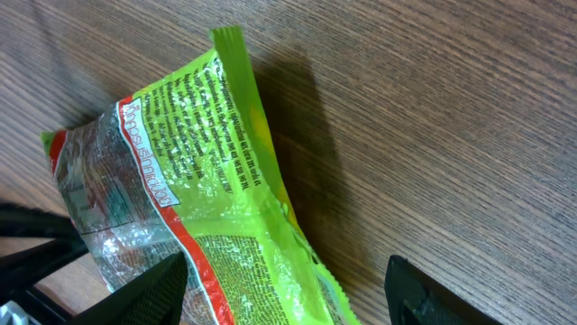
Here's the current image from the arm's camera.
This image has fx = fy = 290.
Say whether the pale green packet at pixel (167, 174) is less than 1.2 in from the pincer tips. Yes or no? no
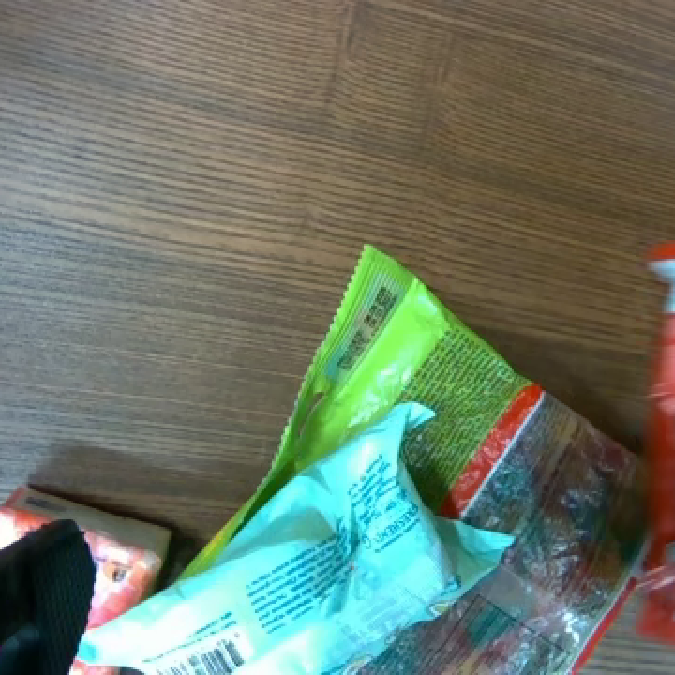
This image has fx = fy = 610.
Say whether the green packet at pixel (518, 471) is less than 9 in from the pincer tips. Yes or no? yes
